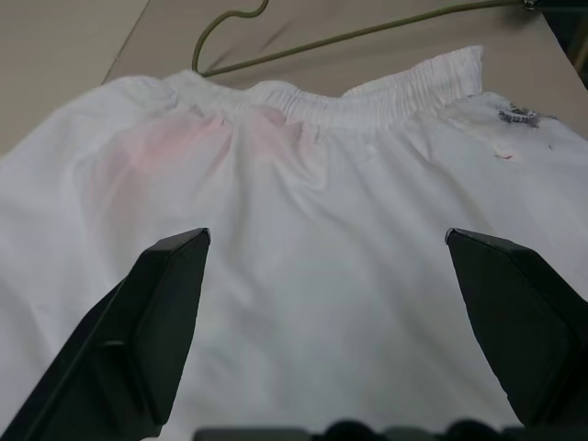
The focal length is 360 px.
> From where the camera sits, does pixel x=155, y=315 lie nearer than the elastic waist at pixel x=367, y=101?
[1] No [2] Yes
[2]
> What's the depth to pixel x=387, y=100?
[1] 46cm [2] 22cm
[2]
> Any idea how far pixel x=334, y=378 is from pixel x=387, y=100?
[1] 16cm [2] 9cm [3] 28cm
[1]
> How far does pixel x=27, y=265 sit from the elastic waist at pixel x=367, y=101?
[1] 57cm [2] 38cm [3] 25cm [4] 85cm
[3]
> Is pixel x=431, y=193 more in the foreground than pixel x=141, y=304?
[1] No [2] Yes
[1]
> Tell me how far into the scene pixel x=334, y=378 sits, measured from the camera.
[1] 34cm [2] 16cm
[2]
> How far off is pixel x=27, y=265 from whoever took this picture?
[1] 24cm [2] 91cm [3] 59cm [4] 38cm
[1]
